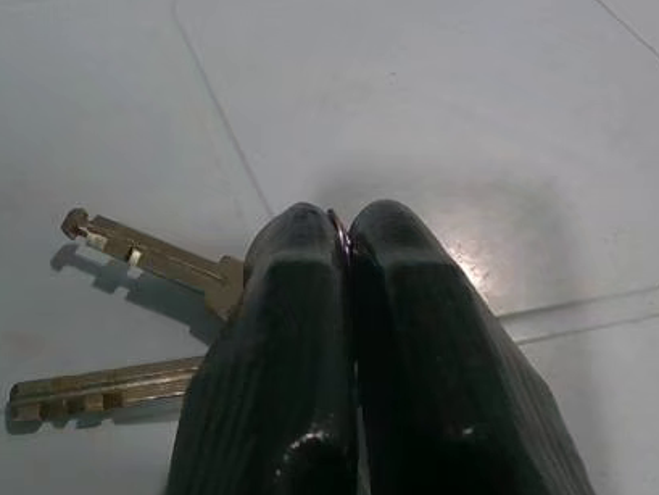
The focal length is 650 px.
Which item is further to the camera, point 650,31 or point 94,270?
point 650,31

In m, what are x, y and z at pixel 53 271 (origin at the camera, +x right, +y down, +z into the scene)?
(-0.047, 0.004, 0.109)

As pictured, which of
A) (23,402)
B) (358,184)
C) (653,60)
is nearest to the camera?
(23,402)

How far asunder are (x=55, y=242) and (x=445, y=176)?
76 mm

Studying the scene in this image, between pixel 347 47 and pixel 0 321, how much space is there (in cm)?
9.8

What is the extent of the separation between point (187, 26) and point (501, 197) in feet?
0.28

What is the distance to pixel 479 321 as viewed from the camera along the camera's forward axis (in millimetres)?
70

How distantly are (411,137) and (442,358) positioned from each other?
8.1 centimetres

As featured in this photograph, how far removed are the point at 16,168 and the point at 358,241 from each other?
0.231ft

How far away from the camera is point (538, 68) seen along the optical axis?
0.524ft

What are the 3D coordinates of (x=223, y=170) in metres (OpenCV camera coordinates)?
(-0.021, -0.015, 0.127)

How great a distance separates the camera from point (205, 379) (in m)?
0.07

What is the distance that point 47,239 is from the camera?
0.371ft

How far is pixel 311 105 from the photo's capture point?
0.14 meters

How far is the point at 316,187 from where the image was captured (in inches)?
5.02

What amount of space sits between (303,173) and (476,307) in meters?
0.06

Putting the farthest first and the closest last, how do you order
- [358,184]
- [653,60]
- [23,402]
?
1. [653,60]
2. [358,184]
3. [23,402]

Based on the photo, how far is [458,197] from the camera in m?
0.13

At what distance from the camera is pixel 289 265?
7.8cm

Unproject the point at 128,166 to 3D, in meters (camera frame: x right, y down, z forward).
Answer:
(-0.039, -0.016, 0.125)

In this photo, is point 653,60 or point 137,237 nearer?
point 137,237

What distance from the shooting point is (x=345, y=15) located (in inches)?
6.42

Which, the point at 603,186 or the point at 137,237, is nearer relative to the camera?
the point at 137,237
